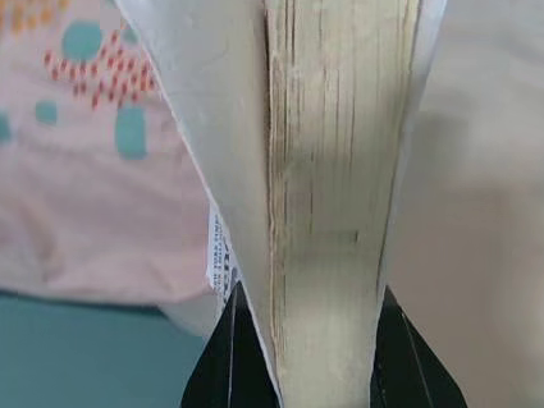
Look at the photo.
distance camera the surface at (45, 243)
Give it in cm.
42.1 cm

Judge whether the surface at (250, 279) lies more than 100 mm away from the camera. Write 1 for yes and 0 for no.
0

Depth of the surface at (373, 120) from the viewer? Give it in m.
0.070 m

